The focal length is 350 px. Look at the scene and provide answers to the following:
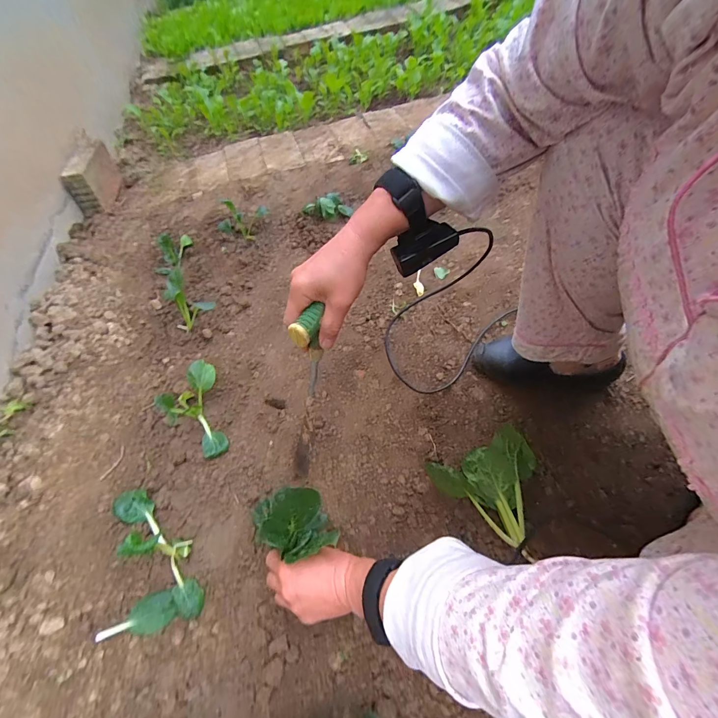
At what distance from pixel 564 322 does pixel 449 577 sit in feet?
1.17

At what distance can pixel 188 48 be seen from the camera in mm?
1440

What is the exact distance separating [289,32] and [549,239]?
1.74m

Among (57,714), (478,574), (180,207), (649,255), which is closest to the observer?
(649,255)

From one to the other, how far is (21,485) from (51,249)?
0.50 meters

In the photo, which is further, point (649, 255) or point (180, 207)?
point (180, 207)

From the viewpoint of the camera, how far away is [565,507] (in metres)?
0.49

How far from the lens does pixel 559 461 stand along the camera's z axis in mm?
530

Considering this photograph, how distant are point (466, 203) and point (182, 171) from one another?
1.00 m

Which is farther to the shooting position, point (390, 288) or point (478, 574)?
point (390, 288)

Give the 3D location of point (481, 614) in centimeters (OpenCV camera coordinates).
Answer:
(7.9, 16.6, 22.5)

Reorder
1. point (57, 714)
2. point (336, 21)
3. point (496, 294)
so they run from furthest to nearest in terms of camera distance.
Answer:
point (336, 21)
point (496, 294)
point (57, 714)

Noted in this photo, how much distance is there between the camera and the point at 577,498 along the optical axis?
500 mm

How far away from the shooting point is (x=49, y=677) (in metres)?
0.38

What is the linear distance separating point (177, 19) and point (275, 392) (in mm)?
1860

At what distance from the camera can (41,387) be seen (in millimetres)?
551

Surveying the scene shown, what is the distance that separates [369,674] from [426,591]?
0.25 m

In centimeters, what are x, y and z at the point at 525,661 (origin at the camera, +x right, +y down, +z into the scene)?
(9.3, 17.0, 19.5)

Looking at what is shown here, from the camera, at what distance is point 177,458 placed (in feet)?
1.83

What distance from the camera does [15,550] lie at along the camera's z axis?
446 mm

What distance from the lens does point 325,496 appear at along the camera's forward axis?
1.733 ft

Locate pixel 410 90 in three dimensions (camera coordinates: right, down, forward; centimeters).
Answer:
(17.9, -93.8, 120.8)

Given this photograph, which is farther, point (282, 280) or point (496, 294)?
point (282, 280)
